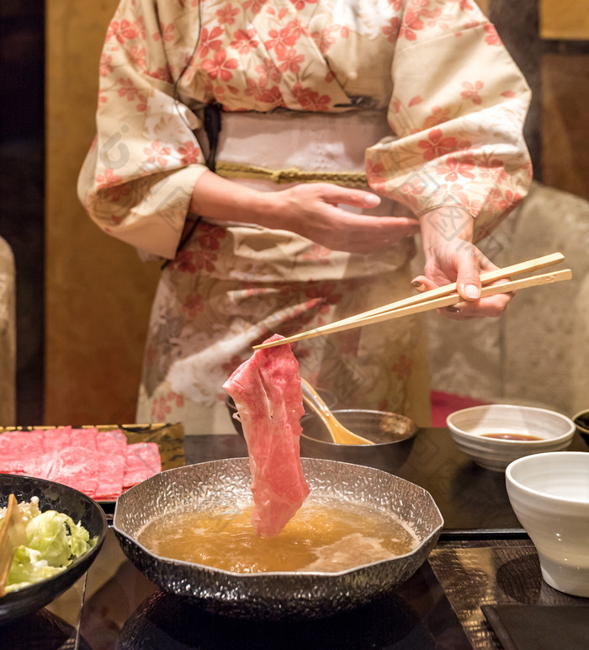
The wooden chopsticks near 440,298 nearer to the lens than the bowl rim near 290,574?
no
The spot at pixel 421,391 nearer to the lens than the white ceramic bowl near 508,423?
no
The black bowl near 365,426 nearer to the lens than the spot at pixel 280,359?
no
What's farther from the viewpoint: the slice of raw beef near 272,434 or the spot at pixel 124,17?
The spot at pixel 124,17.
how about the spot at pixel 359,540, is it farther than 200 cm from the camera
no
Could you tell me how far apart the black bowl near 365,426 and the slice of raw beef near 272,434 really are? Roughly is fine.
Around 25 cm, point to point.
